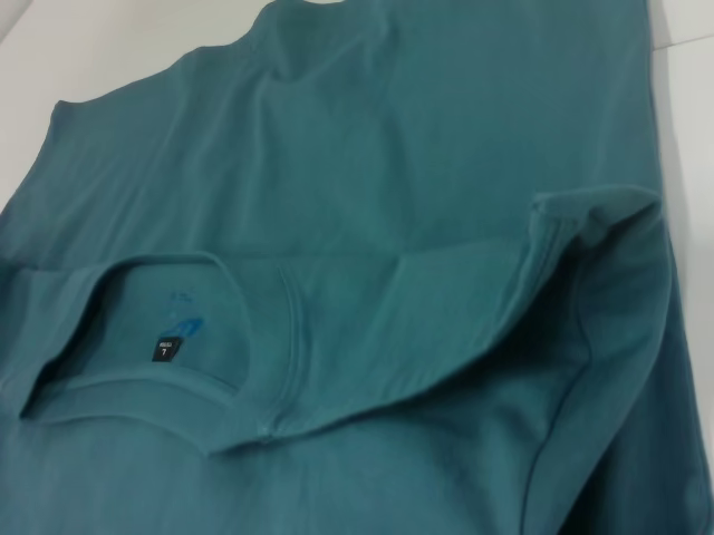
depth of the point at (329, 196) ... 36.8 centimetres
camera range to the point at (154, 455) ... 31.4 centimetres
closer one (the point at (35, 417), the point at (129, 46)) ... the point at (35, 417)
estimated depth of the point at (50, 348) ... 41.6 centimetres
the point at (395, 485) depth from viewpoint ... 24.4 centimetres
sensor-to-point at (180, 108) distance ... 52.5 centimetres
